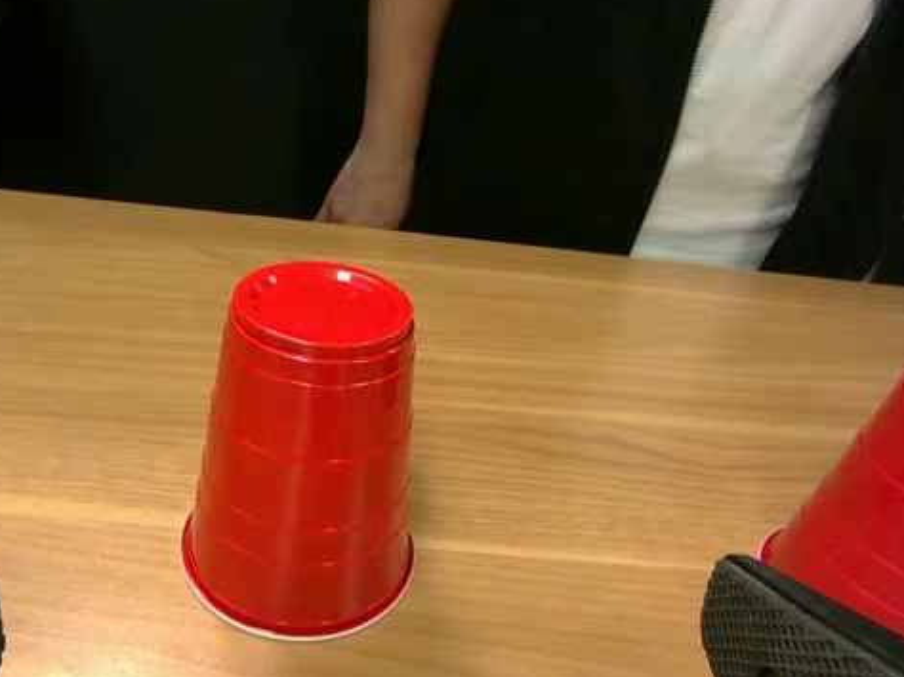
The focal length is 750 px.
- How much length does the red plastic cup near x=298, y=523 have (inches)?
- 5.2 in or so.
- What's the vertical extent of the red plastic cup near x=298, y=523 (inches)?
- Its top is 4.4 in up.
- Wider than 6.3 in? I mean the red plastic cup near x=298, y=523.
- No
